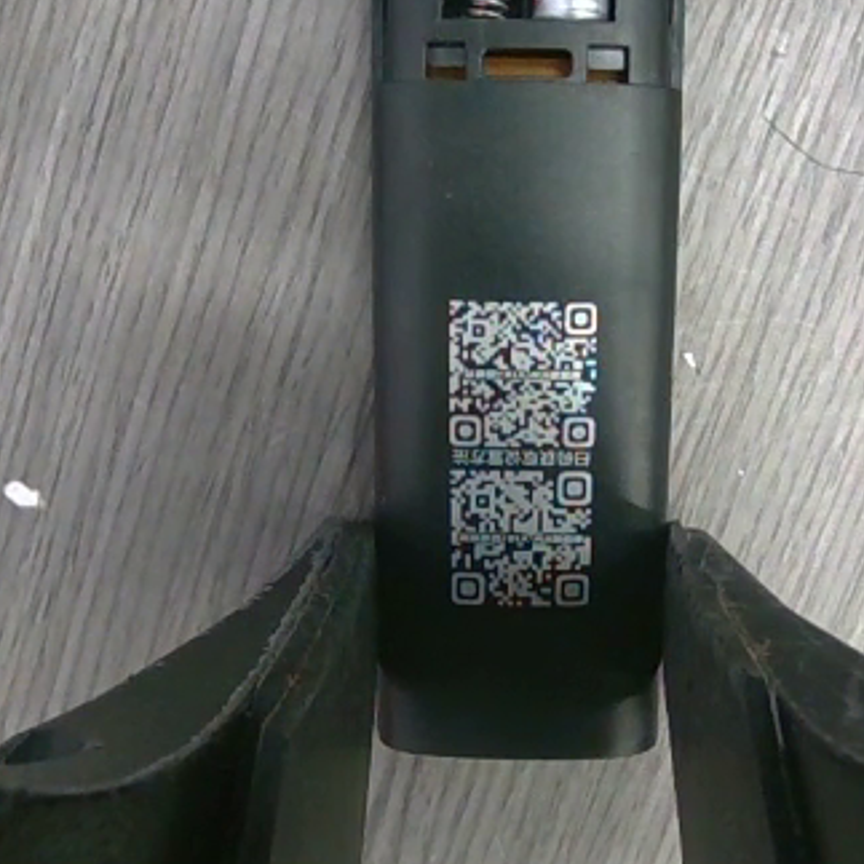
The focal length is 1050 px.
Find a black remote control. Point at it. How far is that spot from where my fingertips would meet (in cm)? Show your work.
Where the fingertips would meet: at (521, 546), depth ≈ 14.9 cm
Black remote control: at (522, 252), depth ≈ 13.2 cm
Forward = object depth - fingertip depth = 13.2 - 14.9 = -1.7 cm
Right of the fingertips ≈ 0.0 cm
Down from the fingertips ≈ -3.9 cm
Total distance = sqrt(forward^2 + right^2 + down^2) = sqrt((-1.7)^2 + 0.0^2 + (-3.9)^2) = 4.3 cm
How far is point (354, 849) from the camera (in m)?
0.12
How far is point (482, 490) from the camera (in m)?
0.14
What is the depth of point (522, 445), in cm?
13.6
